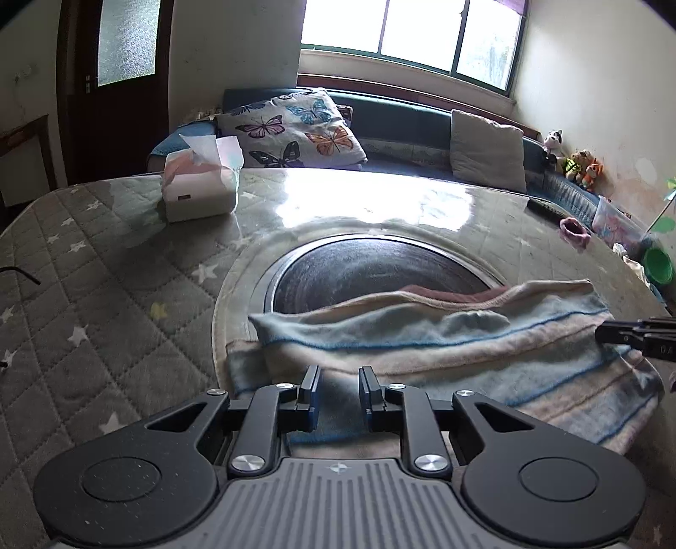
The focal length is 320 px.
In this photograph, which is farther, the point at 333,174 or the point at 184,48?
the point at 184,48

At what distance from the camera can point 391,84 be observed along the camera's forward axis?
80.11 inches

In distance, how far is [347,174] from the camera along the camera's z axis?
0.496 metres

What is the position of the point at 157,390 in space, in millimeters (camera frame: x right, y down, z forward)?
(-117, 60, 171)

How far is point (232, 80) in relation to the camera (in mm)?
1387

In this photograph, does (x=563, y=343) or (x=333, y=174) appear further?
(x=333, y=174)

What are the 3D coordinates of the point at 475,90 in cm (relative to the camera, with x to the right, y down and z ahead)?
(118.1, -181.1, 213.6)

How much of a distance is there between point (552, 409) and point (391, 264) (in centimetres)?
20.7

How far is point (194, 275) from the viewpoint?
259 millimetres

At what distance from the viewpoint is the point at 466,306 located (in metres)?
0.267

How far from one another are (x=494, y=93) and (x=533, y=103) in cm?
38.1

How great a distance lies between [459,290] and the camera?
0.300 metres

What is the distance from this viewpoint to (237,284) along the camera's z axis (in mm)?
259

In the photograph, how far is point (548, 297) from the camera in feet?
0.922

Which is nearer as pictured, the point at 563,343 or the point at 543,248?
the point at 563,343

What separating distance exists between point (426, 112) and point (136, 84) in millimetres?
1825

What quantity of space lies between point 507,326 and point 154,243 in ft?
1.187

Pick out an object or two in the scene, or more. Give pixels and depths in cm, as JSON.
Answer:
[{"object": "round inset", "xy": [372, 270], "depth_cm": 30.5}, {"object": "quilted table", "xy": [106, 321], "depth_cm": 20.2}, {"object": "striped garment", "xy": [486, 351], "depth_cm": 22.4}]
